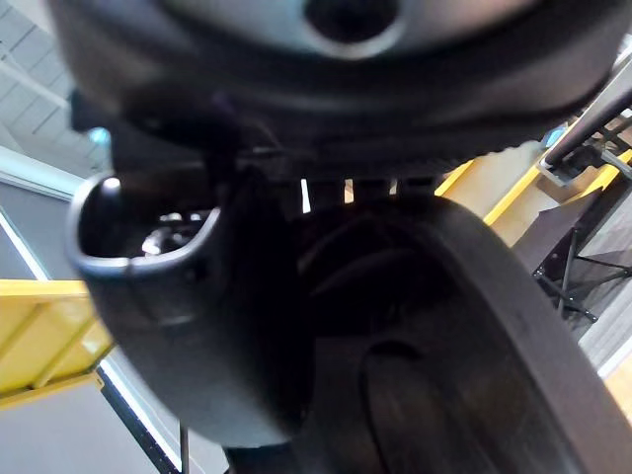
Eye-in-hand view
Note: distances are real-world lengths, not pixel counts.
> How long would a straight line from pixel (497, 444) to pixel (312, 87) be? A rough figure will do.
Approximately 3 in
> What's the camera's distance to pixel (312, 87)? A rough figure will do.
Approximately 2 in
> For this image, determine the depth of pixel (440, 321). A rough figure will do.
Approximately 3 in
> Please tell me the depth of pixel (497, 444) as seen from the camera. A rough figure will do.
Approximately 3 in
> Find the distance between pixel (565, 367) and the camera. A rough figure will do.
Approximately 3 in
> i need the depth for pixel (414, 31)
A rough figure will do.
Approximately 2 in
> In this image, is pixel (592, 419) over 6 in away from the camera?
No
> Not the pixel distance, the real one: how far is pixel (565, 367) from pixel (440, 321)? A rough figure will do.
Approximately 1 in
